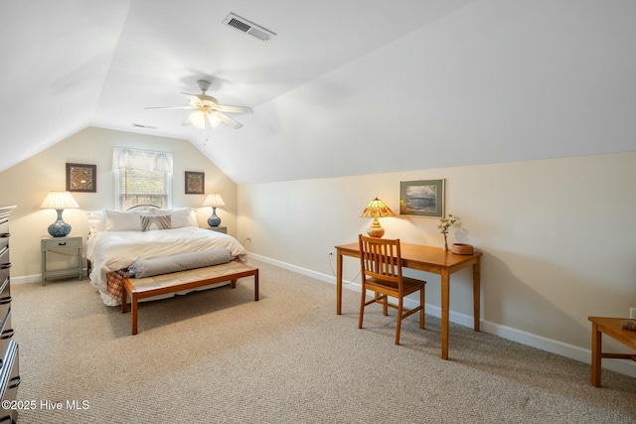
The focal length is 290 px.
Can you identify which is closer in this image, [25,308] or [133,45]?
[133,45]

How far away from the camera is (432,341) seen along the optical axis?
254cm

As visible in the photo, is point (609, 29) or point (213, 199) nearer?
point (609, 29)

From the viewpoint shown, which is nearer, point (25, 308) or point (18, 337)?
point (18, 337)

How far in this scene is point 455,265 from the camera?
2344mm

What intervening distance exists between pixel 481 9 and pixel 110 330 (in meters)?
3.86

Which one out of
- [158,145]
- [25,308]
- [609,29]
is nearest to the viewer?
[609,29]

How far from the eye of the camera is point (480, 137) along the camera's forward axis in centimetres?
251

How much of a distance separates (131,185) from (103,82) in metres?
2.40

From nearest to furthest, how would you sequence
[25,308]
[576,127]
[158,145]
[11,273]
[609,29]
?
[609,29], [576,127], [25,308], [11,273], [158,145]

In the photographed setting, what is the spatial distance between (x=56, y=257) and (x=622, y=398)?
20.8 ft

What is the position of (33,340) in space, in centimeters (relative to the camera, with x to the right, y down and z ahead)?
(-244, 110, 246)

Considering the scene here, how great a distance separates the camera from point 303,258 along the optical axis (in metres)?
4.64

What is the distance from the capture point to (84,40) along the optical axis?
6.26 feet

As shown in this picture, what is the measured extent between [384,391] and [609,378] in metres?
1.60

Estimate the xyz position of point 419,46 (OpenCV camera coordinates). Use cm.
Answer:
(74, -120, 207)

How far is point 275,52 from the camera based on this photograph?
7.54ft

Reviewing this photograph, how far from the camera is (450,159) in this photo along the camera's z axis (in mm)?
2848

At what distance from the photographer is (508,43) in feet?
5.98

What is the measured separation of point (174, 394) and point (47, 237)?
3.91 m

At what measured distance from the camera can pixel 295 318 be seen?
3.01 m

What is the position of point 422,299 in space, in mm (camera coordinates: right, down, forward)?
(995, 830, 2727)

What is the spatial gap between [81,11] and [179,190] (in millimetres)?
4155
